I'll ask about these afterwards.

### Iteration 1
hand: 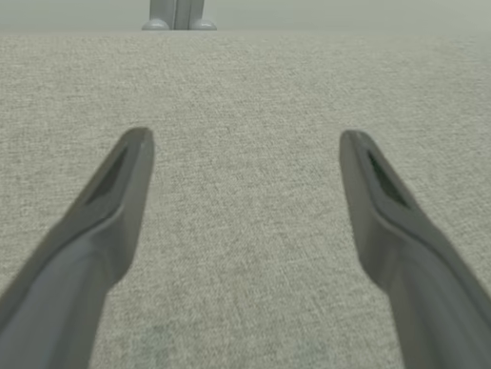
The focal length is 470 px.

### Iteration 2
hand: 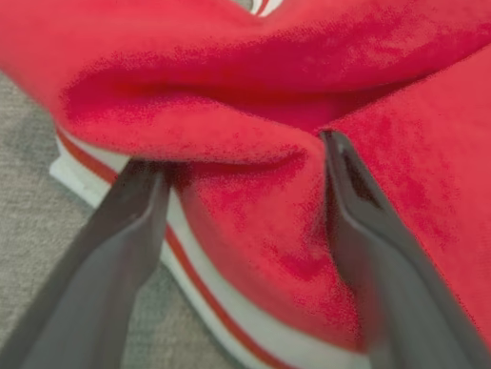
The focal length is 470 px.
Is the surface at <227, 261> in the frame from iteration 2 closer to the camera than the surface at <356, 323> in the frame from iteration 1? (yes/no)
Yes.

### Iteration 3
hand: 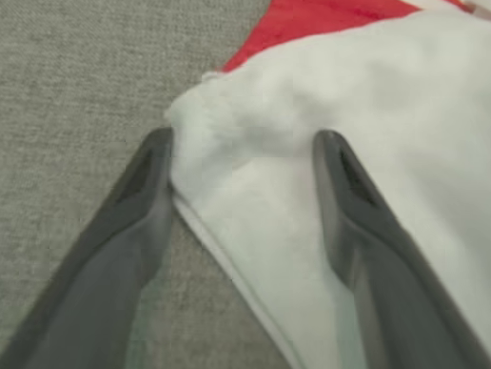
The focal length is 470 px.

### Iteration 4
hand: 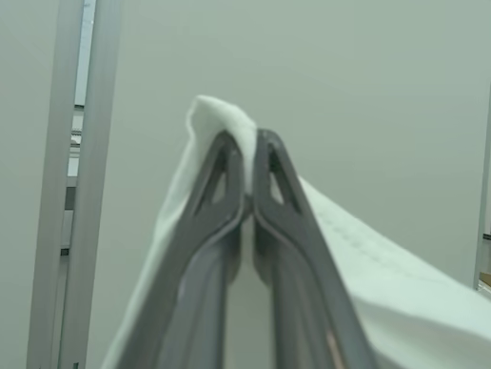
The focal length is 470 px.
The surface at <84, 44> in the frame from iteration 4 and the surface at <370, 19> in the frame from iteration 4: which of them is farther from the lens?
surface at <370, 19> in the frame from iteration 4
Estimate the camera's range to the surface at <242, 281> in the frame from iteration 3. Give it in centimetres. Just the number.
10.2
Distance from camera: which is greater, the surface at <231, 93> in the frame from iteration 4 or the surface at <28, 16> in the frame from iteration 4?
surface at <231, 93> in the frame from iteration 4
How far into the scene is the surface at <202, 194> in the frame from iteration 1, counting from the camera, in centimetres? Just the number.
19.3
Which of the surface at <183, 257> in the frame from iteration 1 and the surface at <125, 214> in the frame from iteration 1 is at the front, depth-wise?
surface at <125, 214> in the frame from iteration 1
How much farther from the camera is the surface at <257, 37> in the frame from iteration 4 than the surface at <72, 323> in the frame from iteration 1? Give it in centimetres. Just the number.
67.6
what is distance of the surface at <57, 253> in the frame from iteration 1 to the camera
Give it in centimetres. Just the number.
7.2
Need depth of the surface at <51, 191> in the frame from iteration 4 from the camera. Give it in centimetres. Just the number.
61.8
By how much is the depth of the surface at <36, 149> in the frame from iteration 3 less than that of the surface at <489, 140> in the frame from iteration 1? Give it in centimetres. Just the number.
15.8
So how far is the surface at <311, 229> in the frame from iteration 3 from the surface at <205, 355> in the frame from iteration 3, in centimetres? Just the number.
3.4
